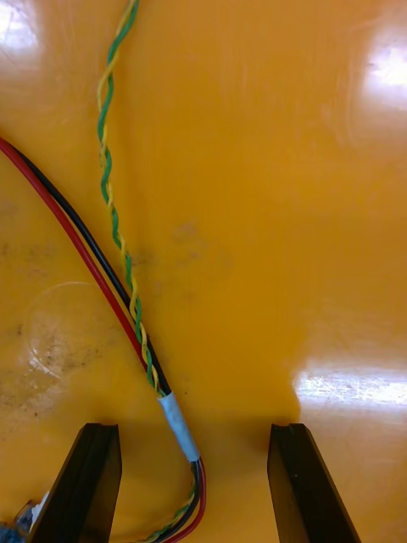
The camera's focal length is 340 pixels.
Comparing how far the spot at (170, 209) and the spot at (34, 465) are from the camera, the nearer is the spot at (170, 209).
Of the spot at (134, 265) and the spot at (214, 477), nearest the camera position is the spot at (134, 265).
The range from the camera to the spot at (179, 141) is 2.9 inches.
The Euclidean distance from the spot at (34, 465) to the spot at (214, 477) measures 2.3 inches.
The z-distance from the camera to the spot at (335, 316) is 3.5 inches.
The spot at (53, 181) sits 3.0 inches from the camera.
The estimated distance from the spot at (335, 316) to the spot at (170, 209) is 2.0 inches.
